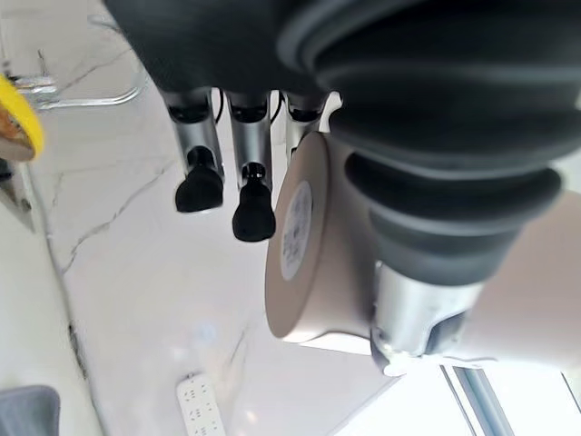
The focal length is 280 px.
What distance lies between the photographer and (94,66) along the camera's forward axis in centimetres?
78.6

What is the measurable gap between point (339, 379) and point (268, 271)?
0.74 meters

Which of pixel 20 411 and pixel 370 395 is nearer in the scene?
pixel 20 411

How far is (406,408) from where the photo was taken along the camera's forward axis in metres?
0.85

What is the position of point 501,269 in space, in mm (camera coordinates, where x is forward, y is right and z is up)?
(100, 73, -13)

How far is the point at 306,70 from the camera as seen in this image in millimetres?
71

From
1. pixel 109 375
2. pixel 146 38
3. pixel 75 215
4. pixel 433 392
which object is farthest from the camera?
pixel 433 392

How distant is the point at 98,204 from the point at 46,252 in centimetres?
15.0

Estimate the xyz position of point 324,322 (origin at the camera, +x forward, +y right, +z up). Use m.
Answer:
(0.100, 0.010, -0.031)

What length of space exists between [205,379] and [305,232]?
0.64m

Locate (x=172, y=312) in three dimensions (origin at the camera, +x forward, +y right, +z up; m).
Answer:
(0.655, -0.289, -0.182)

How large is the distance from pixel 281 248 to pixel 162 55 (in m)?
0.08

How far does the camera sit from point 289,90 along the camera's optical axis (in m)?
0.09

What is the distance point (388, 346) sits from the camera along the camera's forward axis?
0.296 feet

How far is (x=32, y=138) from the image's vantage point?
15.72 inches

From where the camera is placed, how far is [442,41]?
0.05m

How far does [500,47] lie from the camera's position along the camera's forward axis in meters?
0.04

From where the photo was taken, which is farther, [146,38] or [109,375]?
[109,375]

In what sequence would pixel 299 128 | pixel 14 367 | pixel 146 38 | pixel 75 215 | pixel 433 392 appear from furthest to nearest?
pixel 433 392 > pixel 75 215 > pixel 14 367 > pixel 299 128 > pixel 146 38

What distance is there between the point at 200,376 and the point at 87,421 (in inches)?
7.96

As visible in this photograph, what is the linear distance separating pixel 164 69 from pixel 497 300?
0.435ft

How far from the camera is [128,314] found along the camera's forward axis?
617mm

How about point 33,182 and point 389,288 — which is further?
point 33,182
